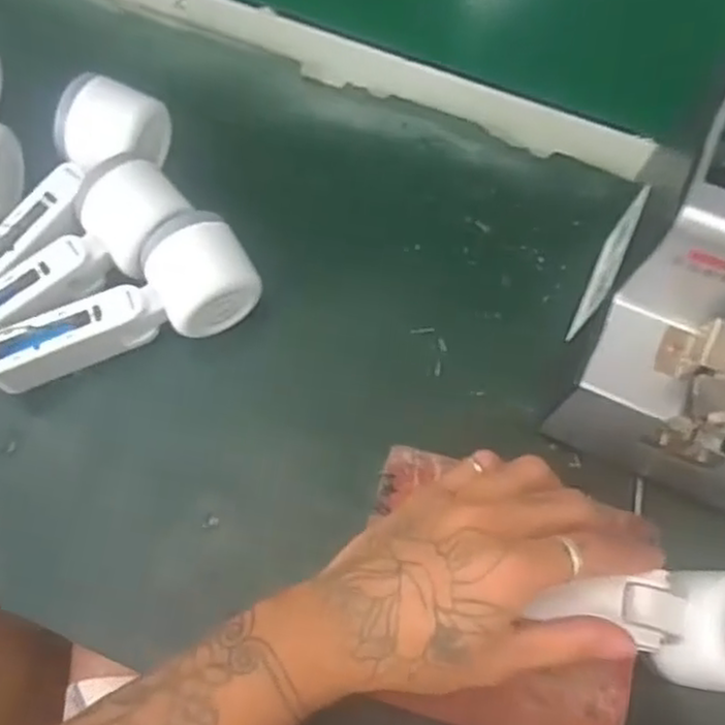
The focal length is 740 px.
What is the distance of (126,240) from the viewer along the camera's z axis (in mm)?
434

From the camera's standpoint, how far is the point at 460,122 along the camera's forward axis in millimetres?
522

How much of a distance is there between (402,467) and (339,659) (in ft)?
0.376

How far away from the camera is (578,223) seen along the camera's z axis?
0.502m

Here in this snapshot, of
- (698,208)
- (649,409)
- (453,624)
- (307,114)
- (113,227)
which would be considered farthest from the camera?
(307,114)

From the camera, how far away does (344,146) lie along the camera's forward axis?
51.1 cm

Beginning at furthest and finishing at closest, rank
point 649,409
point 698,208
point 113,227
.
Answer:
point 113,227
point 649,409
point 698,208

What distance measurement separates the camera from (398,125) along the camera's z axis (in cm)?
52.0

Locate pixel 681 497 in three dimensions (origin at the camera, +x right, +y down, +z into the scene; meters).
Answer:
(0.179, 0.078, 0.432)

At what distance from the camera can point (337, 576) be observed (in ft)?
1.101

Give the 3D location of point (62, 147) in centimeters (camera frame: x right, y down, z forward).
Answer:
(-18.7, -13.2, 45.8)

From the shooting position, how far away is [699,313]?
1.287 feet

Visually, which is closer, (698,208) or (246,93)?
(698,208)

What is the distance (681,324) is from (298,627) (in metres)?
0.241

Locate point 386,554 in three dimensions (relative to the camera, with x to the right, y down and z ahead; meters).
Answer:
(0.010, 0.088, 0.330)

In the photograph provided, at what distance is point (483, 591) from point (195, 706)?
133mm

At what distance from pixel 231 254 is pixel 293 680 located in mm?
244

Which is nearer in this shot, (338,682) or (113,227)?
(338,682)

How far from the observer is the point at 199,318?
0.425 m

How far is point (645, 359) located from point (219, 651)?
25.1cm

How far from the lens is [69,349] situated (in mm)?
412

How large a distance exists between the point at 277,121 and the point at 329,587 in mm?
325

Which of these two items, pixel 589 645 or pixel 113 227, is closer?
pixel 589 645
